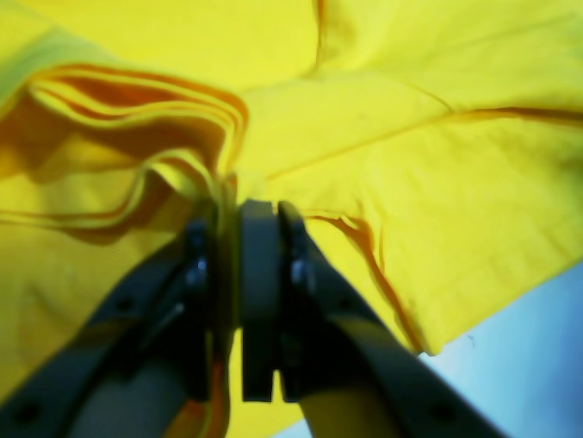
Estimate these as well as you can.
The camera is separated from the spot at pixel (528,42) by 266 mm.
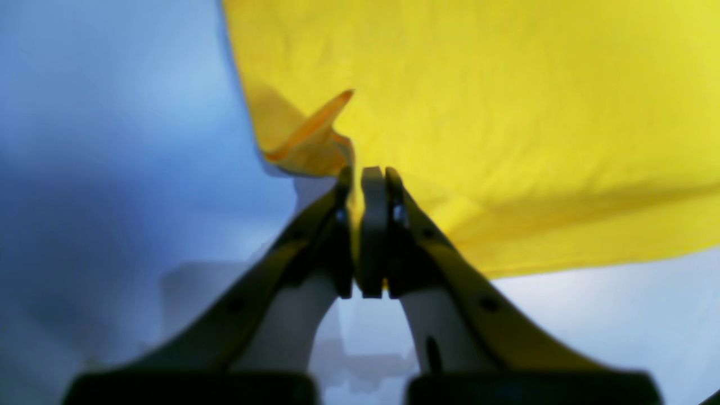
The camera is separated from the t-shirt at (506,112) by 167 mm.
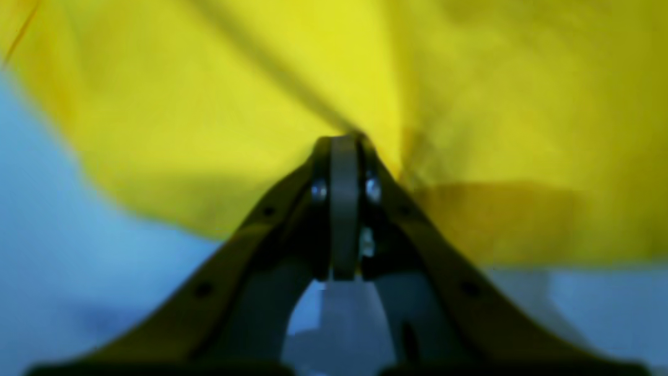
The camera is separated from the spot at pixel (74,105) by 154 mm.
